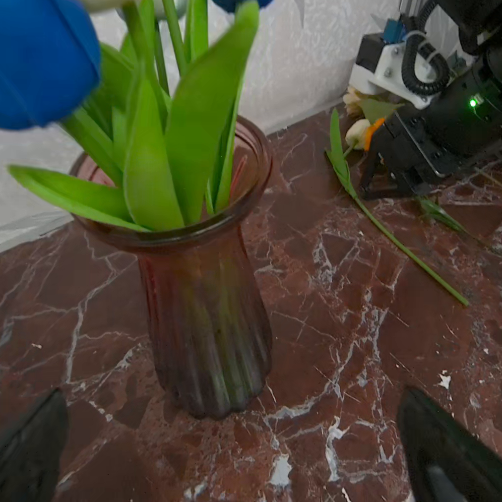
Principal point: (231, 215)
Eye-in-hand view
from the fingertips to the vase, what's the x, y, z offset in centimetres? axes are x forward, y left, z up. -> [11.5, 1.4, -1.1]
